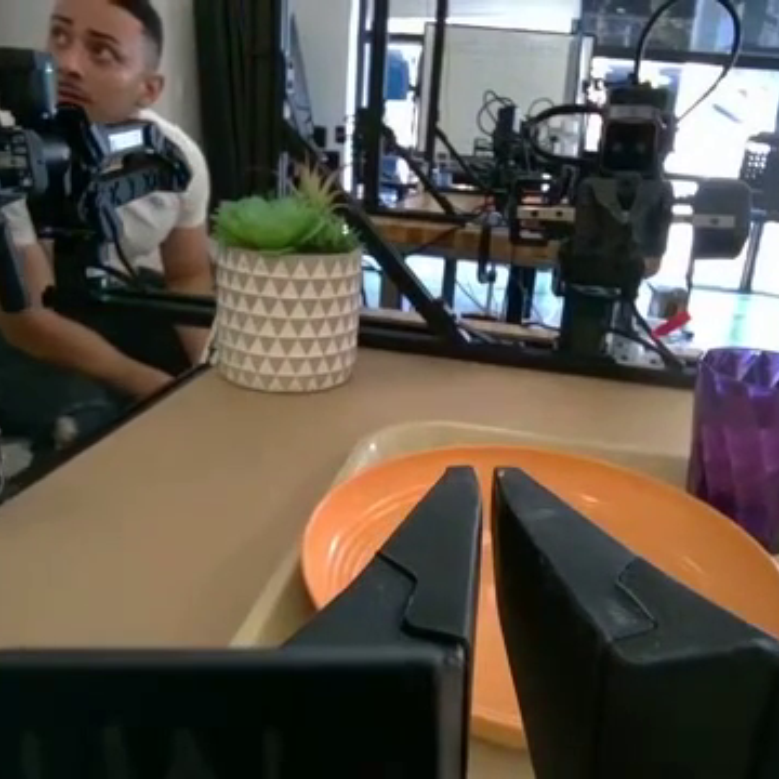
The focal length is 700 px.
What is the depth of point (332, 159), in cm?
75.6
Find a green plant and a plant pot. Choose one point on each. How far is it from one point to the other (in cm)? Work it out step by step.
Green plant: at (288, 223), depth ≈ 62.9 cm
Plant pot: at (288, 295), depth ≈ 62.2 cm
Gap across the image ≈ 6.5 cm
Depth gap = 62.9 − 62.2 = 0.7 cm
Total distance = √(gap across the image² + depth gap²) = √(6.5² + 0.7²) = 6.5 cm
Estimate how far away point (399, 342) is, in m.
0.81
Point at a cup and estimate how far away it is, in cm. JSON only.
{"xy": [773, 397], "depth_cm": 41.0}
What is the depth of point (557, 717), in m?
0.07
